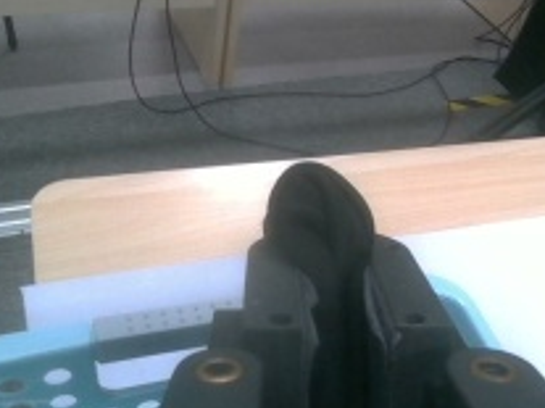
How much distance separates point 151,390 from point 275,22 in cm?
181.7

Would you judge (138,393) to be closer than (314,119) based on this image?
Yes

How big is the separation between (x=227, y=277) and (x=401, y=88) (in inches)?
61.31

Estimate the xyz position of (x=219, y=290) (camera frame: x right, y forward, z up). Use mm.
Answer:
(-29, 309, -48)

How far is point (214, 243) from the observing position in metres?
0.362

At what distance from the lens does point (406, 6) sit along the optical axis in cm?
215.2

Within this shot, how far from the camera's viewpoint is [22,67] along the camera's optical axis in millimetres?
1510

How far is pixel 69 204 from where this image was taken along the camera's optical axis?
1.199ft

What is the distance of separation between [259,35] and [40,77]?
2.230 feet

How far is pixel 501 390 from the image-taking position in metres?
0.065

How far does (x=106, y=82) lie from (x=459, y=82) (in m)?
1.080

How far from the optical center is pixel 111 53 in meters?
1.617

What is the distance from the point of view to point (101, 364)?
0.654ft

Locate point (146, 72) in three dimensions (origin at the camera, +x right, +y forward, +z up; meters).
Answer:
(-0.345, 1.588, 0.357)

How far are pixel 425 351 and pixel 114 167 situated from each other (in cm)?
130.2

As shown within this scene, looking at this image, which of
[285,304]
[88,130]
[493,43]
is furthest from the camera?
[493,43]

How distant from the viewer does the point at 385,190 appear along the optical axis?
0.425 metres

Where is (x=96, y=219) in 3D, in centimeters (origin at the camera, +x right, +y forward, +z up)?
(-11.1, 36.0, -1.0)

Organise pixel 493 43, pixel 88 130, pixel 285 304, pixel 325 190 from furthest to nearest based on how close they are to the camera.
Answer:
1. pixel 493 43
2. pixel 88 130
3. pixel 325 190
4. pixel 285 304

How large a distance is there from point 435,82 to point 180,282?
1667mm

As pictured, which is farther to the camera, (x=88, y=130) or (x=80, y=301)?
(x=88, y=130)

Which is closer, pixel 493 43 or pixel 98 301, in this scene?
pixel 98 301

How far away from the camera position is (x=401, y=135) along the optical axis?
62.93 inches
